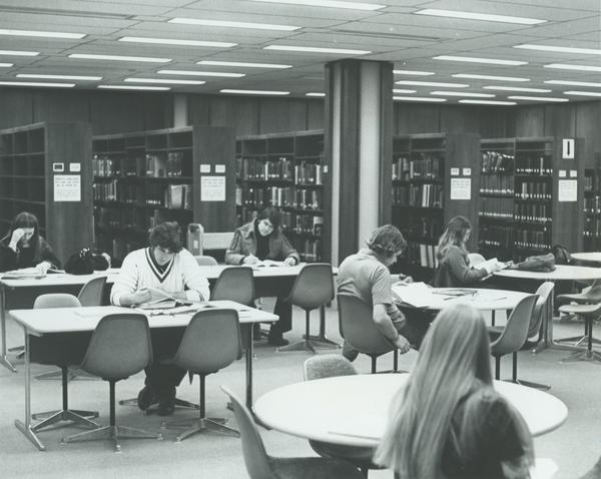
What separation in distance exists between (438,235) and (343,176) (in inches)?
70.8

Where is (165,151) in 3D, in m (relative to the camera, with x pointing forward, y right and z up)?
(12.59, -1.83, 1.19)

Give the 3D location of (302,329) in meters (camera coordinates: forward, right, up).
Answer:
(9.64, 0.02, -0.93)

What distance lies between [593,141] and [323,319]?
31.0 ft

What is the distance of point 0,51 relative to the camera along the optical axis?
10039 millimetres

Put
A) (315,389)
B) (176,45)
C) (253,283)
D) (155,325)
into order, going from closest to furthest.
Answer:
(315,389) → (155,325) → (253,283) → (176,45)

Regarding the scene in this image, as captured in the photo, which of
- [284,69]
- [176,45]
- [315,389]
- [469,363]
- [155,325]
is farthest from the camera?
[284,69]

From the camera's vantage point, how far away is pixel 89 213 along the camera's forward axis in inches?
427

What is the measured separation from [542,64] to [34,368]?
7028 mm

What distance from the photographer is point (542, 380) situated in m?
7.49

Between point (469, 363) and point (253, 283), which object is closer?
point (469, 363)

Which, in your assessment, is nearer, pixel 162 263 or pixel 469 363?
pixel 469 363

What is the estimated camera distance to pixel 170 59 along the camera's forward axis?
35.4 ft

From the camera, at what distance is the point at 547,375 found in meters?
7.66

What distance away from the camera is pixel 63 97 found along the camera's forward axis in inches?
590

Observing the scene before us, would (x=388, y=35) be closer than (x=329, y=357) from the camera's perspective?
No

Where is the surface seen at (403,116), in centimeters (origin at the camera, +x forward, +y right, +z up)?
(1734, 192, 230)

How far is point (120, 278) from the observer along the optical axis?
6.23 metres

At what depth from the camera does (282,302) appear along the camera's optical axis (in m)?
8.79

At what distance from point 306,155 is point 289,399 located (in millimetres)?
8691

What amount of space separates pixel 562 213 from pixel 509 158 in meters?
1.14

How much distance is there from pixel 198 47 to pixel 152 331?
4.65m

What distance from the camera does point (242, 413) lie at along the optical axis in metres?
3.48
